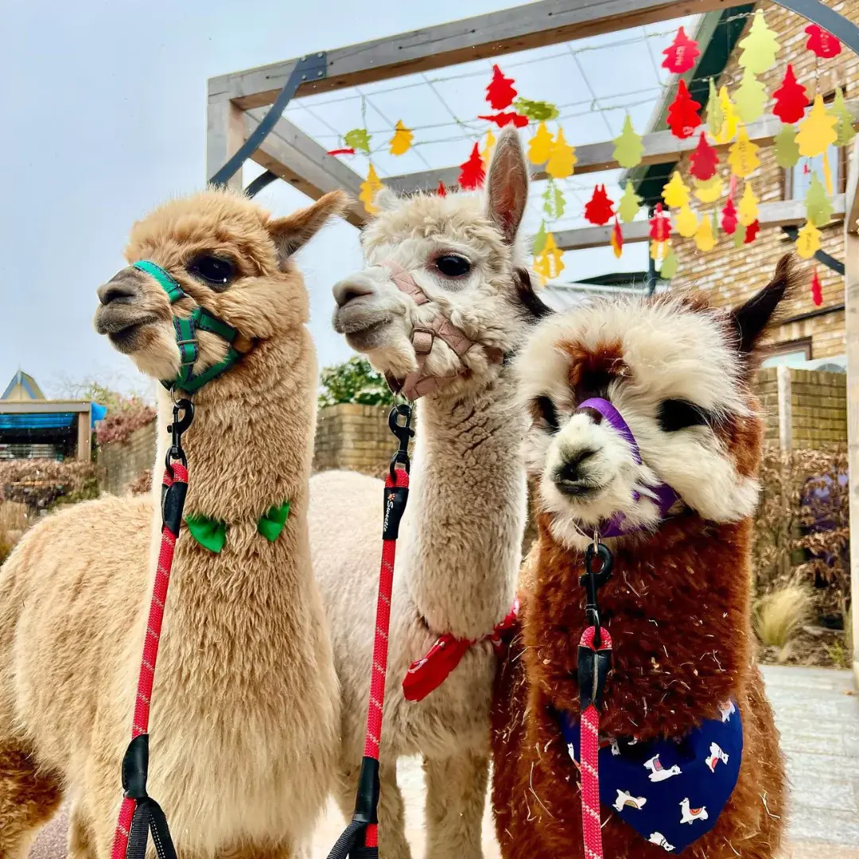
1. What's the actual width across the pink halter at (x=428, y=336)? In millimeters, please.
130 millimeters
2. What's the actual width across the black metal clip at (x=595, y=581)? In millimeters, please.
23 millimeters
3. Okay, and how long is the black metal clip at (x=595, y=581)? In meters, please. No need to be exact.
0.09 meters
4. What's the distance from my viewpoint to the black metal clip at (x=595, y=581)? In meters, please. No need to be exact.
0.97 meters
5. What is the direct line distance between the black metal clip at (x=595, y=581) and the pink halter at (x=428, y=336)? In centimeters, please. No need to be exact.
39 centimeters
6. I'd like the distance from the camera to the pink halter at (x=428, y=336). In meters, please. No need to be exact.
1.24 meters
